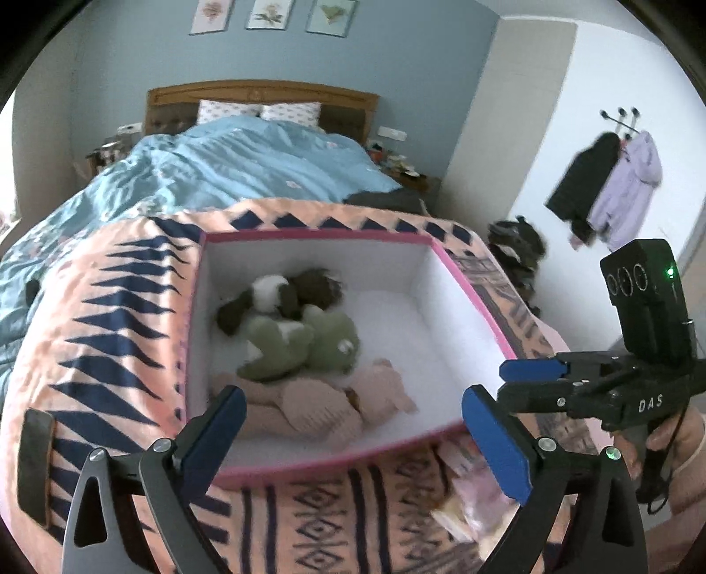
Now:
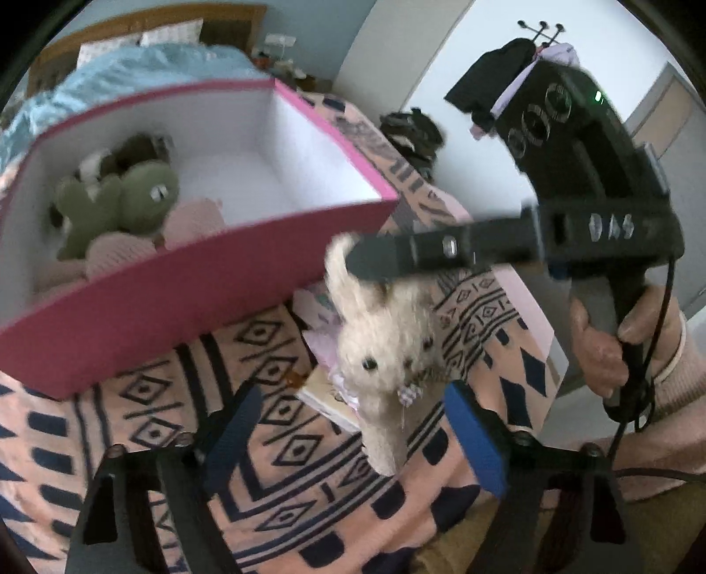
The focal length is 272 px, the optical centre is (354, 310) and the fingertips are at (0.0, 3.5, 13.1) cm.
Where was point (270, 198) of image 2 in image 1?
[427, 354]
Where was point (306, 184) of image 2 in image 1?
[457, 345]
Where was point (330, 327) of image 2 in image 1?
[470, 475]
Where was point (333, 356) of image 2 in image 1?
[470, 496]
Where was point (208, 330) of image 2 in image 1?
[376, 463]
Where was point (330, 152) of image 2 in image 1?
[482, 328]
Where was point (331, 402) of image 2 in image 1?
[456, 521]
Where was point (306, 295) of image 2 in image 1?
[451, 446]
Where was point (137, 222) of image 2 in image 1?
[323, 363]
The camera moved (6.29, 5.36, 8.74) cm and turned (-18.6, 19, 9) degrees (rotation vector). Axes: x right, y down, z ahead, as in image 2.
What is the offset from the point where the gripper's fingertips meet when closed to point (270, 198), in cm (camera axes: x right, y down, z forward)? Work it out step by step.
In image 1: (427, 354)
Lens distortion: too large to triangulate
Estimated depth ≈ 27.3 cm
Right of the camera ≈ -9.3 cm
Down from the camera ≈ -12.5 cm
Offset = (right, down, depth) − fingertips = (-9.3, -12.5, 27.3) − (0.0, 3.5, 13.1) = (-9.3, -16.0, 14.2) cm
Between the fingers? no
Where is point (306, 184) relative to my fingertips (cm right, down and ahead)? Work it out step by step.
In image 1: (457, 345)
Lens distortion: too large to triangulate
Estimated depth ≈ 25.8 cm
Right of the camera ≈ -5.0 cm
Down from the camera ≈ -13.1 cm
Offset = (right, down, depth) − fingertips = (-5.0, -13.1, 25.8) − (0.0, 3.5, 13.1) = (-5.0, -16.6, 12.7) cm
Between the fingers? no
